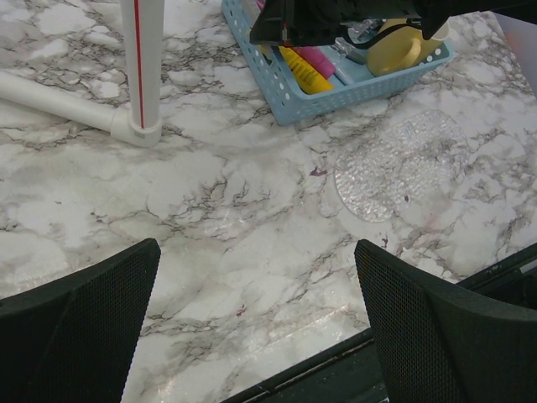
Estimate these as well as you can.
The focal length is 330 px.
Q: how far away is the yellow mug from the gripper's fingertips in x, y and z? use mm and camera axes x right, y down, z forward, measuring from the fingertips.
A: (191, -235, 304)
